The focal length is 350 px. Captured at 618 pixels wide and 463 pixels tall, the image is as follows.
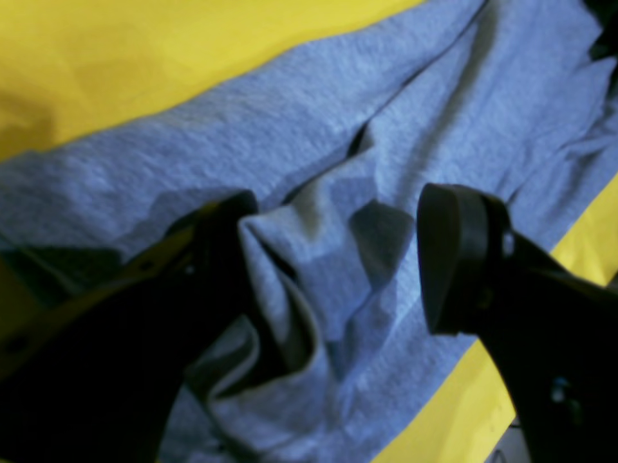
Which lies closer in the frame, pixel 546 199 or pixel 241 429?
pixel 241 429

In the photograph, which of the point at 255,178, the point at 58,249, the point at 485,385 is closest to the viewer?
the point at 58,249

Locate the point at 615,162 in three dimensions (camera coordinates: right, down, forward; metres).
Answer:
(0.247, -0.056, 0.255)

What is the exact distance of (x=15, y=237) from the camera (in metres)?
0.097

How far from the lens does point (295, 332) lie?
0.112m

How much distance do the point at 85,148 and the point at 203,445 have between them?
98 mm

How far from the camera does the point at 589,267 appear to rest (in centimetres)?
27.7

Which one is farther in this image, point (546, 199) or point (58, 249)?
point (546, 199)

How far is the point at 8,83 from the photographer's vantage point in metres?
0.117

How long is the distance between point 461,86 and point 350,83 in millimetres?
69

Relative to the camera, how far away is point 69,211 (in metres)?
0.099

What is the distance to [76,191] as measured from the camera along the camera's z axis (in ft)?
0.328

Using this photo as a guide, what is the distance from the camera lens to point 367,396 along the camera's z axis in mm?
161

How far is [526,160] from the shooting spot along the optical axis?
203 mm

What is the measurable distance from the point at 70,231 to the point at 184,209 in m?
0.029

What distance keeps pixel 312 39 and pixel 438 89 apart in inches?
2.82

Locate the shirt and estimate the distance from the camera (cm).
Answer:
(326, 269), 12.0 cm

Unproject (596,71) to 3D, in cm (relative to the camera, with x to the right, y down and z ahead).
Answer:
(21.6, -12.1, 24.0)
